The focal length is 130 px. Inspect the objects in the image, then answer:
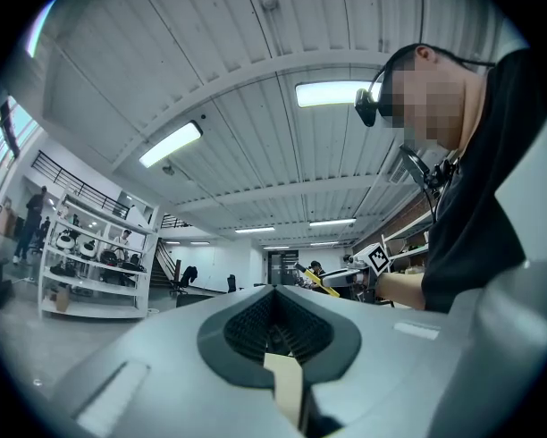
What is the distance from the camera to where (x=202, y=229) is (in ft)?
13.965

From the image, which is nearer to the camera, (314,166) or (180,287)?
(314,166)

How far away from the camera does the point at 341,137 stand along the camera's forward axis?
155.1cm

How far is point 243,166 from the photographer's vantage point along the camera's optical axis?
2.148 m

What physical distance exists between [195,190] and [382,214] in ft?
17.678

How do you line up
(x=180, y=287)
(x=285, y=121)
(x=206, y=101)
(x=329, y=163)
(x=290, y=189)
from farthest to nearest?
(x=180, y=287), (x=290, y=189), (x=329, y=163), (x=285, y=121), (x=206, y=101)

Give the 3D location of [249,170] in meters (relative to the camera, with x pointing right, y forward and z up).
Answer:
(-0.412, 2.238, 0.850)

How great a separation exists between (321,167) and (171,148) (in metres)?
2.209

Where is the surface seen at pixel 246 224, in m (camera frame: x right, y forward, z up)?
(-0.957, 4.644, -0.205)

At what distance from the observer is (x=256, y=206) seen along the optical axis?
345.3cm

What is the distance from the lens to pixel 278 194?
8.489 feet

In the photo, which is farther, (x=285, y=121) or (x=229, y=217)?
(x=229, y=217)

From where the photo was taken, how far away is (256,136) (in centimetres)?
161.7

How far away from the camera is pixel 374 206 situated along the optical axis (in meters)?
3.250

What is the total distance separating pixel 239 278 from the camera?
4.600 meters

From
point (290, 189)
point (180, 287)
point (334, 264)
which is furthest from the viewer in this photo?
point (334, 264)

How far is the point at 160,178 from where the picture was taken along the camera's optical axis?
227.9 centimetres

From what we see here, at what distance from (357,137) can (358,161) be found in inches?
19.92

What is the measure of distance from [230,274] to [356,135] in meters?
5.291

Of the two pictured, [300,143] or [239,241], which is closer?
[300,143]

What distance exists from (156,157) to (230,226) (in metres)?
3.605

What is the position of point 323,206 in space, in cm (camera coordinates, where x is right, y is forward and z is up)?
(133.0, 340.8, 31.8)

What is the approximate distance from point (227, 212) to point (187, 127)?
2783mm
